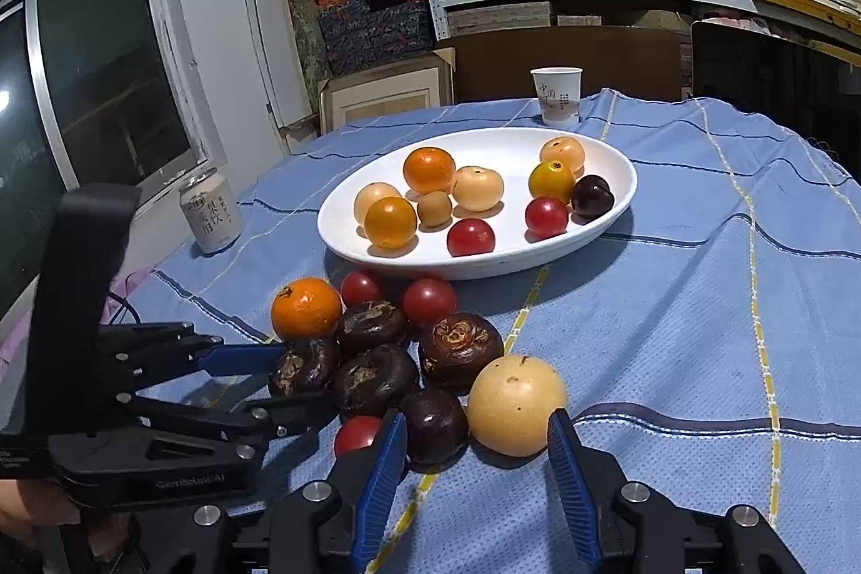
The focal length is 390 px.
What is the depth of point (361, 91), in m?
1.34
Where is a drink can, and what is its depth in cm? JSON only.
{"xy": [210, 211], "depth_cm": 33.9}
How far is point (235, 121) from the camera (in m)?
1.14
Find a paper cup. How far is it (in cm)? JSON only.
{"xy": [557, 94], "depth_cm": 45.5}
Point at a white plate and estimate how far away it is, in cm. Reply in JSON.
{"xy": [476, 270], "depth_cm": 21.3}
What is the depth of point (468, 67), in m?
1.21
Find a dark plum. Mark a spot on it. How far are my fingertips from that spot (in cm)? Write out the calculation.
Where the fingertips would meet: at (481, 428), depth ≈ 12.9 cm
Dark plum: at (435, 424), depth ≈ 15.0 cm
Forward = object depth − fingertip depth = 15.0 − 12.9 = 2.1 cm
Right of the fingertips ≈ -1.8 cm
Down from the fingertips ≈ 0.5 cm
Straight-line distance = √(forward² + right² + down²) = √(2.1² + (-1.8)² + 0.5²) = 2.8 cm
